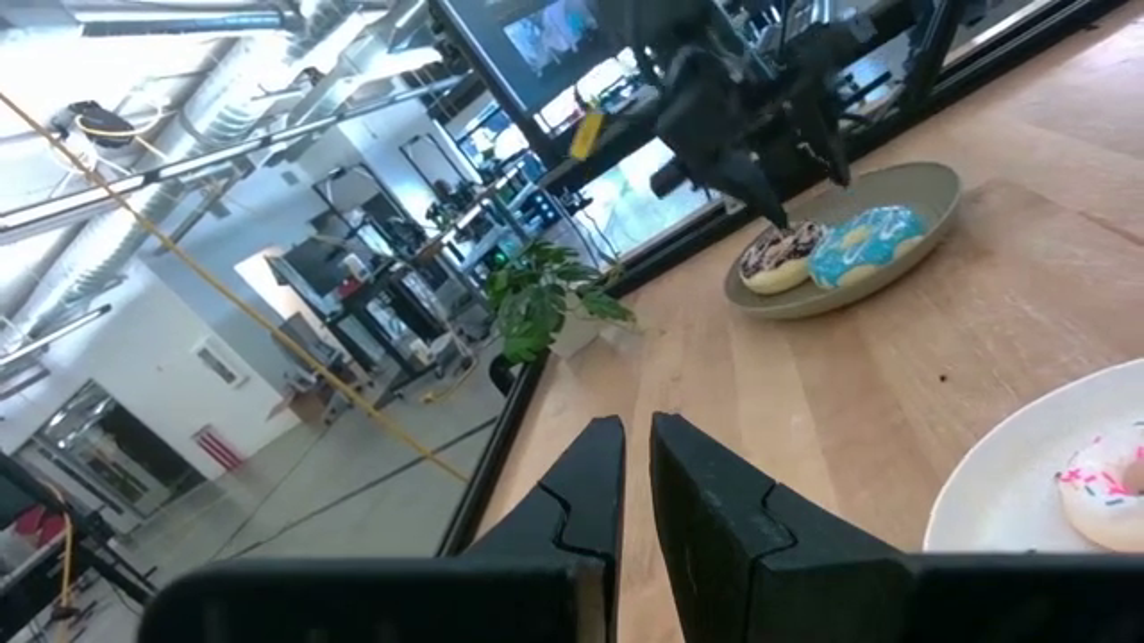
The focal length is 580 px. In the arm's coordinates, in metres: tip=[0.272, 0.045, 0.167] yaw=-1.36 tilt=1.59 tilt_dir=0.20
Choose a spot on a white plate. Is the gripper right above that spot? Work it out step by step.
White plate: at (994, 515)
Where the gripper would land: below the image
Offset right in the image ≈ 0.073 m
Offset up in the image ≈ 0.095 m
Image right, in the arm's axes = (cos(yaw), sin(yaw)) = (cos(-1.36), sin(-1.36)) = (0.209, -0.978)
Image up, in the arm's axes = (-sin(yaw), cos(yaw)) = (0.978, 0.209)
Move = offset right × image right + offset up × image up = 0.073 × (0.209, -0.978) + 0.095 × (0.978, 0.209) = (0.108, -0.052) m
New position = tip + move = (0.272, 0.045) + (0.108, -0.052) = (0.380, -0.007) m
Distance to move = √(0.108² + (-0.052)²) = 0.120 m
Lined up (within 0.02 m)? 0.120 ≥ 0.02, so no
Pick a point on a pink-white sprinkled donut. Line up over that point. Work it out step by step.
Pink-white sprinkled donut: at (1101, 475)
Where the gripper would land: below the image
Offset right in the image ≈ 0.107 m
Offset up in the image ≈ 0.079 m
Image right, in the arm's axes = (cos(yaw), sin(yaw)) = (cos(-1.36), sin(-1.36)) = (0.209, -0.978)
Image up, in the arm's axes = (-sin(yaw), cos(yaw)) = (0.978, 0.209)
Move = offset right × image right + offset up × image up = 0.107 × (0.209, -0.978) + 0.079 × (0.978, 0.209) = (0.100, -0.088) m
New position = tip + move = (0.272, 0.045) + (0.100, -0.088) = (0.372, -0.043) m
Distance to move = √(0.100² + (-0.088)²) = 0.133 m
Lined up before moving (within 0.02 m)? 0.133 ≥ 0.02, so no
